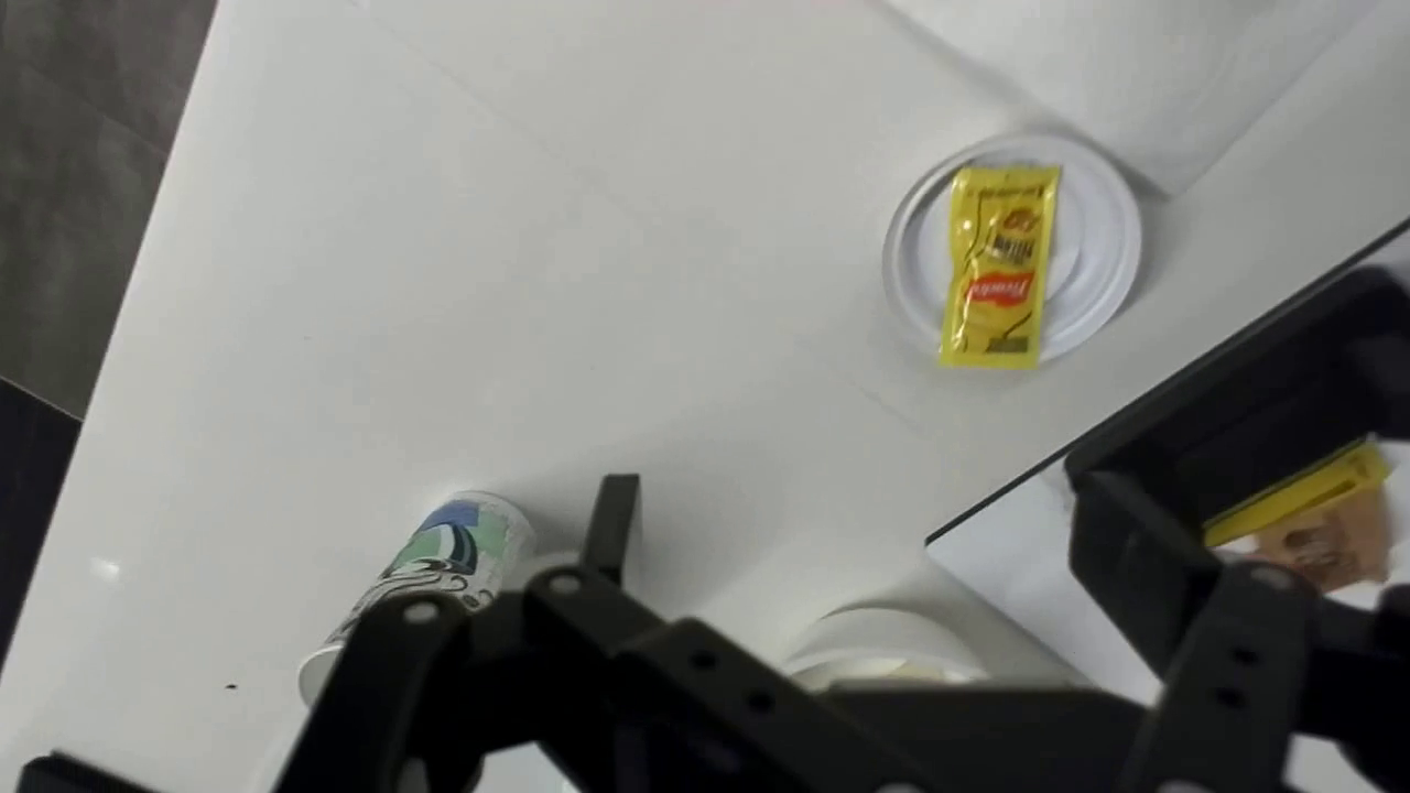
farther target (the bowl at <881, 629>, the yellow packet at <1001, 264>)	bowl
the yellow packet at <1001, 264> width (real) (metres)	0.035
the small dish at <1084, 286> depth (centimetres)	31.7
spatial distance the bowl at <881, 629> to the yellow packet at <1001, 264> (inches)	7.6
